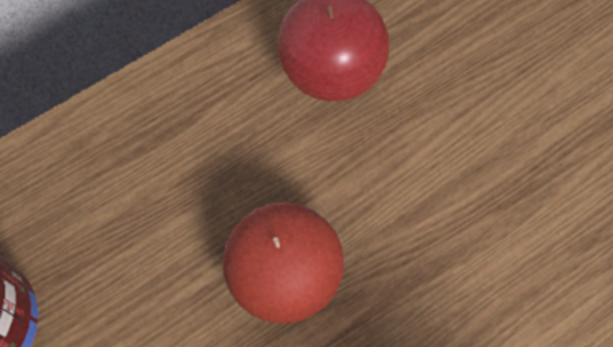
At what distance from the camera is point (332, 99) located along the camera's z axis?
1.818 feet

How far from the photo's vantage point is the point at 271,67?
0.596 metres

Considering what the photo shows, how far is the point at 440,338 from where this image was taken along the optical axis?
0.515 m

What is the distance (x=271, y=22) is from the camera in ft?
2.002

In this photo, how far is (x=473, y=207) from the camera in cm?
54.5

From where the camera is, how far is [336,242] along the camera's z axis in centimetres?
49.6

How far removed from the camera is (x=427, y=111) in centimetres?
57.4
